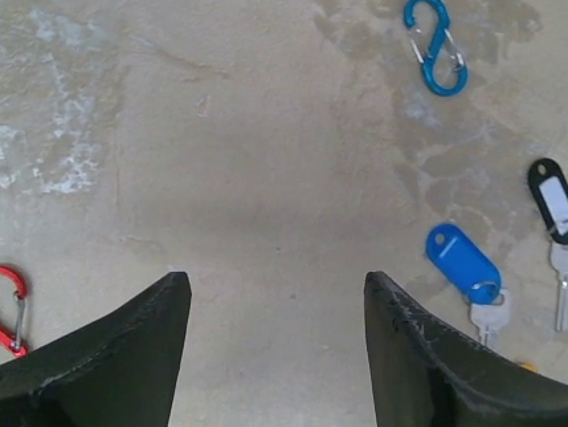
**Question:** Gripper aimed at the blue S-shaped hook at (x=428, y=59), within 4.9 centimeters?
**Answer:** no

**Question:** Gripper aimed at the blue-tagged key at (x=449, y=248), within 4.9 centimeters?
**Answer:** no

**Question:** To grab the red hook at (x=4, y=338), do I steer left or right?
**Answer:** left

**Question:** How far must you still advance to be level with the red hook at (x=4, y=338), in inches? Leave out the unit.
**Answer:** 0.5

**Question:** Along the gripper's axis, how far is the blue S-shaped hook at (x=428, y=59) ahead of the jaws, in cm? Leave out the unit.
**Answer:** 13.7

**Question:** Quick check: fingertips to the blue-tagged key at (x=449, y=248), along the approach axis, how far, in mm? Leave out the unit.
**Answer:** 70

